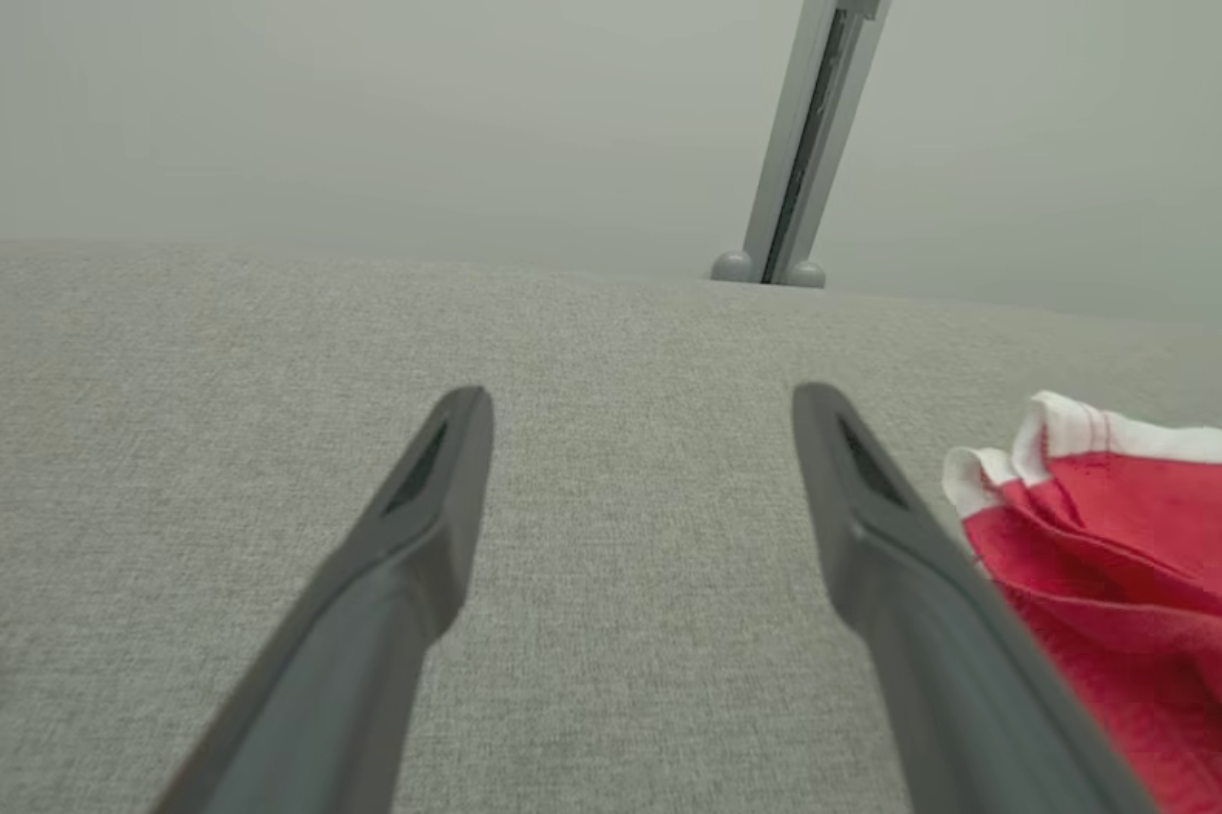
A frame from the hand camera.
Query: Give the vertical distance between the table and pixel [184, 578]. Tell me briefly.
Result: Its height is 0.0 centimetres.
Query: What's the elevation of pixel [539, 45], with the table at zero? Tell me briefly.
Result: Its height is 5.6 centimetres.
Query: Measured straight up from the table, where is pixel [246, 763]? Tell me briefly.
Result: Its height is 10.8 centimetres.
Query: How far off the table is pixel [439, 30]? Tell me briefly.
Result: It's 5.8 centimetres up.
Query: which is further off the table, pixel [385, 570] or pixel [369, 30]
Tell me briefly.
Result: Pixel [385, 570] is higher.
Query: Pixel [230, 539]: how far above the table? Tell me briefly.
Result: Its height is 0.0 centimetres.
